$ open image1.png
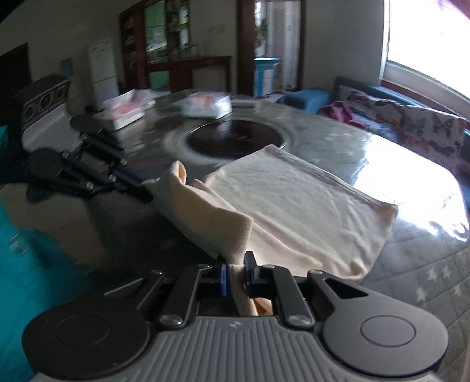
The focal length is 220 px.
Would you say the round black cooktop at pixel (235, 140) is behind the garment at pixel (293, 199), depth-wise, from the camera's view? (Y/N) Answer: Y
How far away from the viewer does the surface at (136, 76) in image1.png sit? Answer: 3.551 m
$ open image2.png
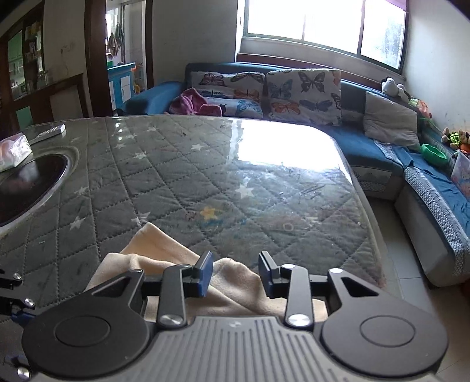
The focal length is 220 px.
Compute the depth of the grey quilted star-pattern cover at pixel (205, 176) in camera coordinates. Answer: 0.301 m
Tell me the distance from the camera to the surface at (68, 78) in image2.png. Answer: 1.558 m
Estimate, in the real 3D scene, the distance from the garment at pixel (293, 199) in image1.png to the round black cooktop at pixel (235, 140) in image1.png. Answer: 0.244 m
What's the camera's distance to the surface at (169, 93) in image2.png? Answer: 1.395 m
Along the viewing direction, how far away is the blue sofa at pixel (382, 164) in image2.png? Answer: 1.171 m
